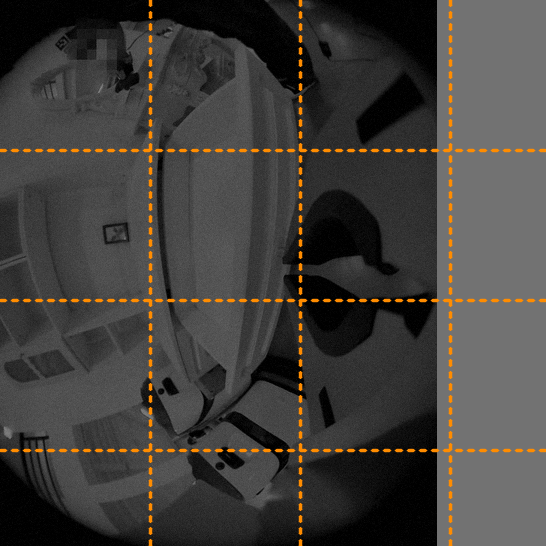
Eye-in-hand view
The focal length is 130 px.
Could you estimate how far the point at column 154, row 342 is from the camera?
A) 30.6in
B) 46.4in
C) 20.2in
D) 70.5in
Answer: A
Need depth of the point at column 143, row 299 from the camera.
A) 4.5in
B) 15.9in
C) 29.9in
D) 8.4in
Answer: C
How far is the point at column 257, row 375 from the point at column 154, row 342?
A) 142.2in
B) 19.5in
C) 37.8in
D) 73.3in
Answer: C
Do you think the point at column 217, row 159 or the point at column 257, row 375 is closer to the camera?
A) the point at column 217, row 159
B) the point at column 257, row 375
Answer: A
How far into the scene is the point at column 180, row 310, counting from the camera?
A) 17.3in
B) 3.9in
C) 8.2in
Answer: A
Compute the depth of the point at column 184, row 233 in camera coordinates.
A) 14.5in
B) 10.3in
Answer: A
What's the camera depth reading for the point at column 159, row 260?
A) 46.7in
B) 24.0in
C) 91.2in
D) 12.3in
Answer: D
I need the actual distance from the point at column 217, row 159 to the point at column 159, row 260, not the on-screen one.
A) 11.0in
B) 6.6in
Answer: A
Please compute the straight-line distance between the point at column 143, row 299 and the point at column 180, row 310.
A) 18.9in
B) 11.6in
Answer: A
